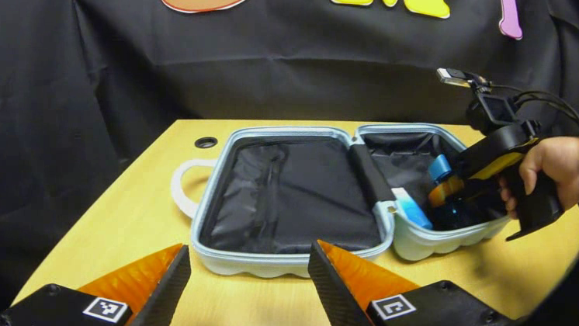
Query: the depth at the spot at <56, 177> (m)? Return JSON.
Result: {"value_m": 0.488}
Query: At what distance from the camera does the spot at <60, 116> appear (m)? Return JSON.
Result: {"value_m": 0.454}
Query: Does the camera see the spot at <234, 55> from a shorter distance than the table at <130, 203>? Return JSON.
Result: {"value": false}
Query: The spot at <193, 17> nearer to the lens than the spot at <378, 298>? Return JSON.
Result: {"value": false}
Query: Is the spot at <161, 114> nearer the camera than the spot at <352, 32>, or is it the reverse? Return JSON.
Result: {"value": "spot at <352, 32>"}
